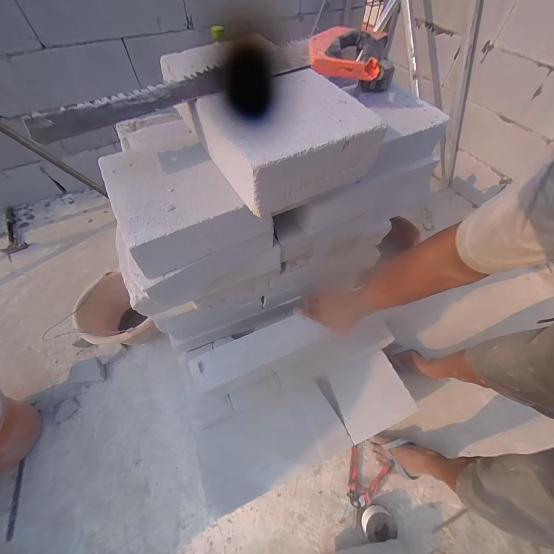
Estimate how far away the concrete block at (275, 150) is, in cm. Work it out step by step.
Edges: (213, 43), (320, 195)
Actual size ≈ 28.4 cm
Size in pixels = √((320 − 213)² + (195 − 43)²) = 186 px
Focal length ≈ 250 px
Depth = focal length × actual size ÷ size in pixels = 250 × 28.4 ÷ 186 = 38.2 cm
